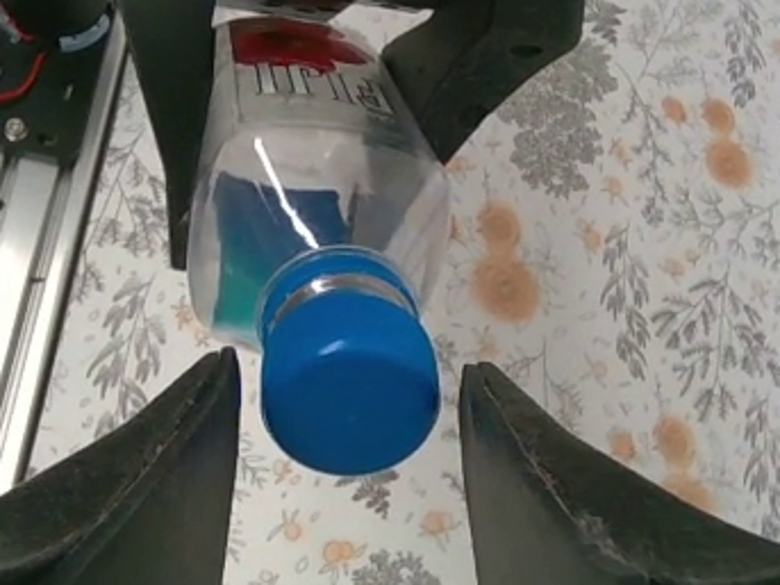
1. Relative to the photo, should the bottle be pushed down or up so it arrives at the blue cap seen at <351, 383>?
Down
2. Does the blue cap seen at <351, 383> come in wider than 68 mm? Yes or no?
No
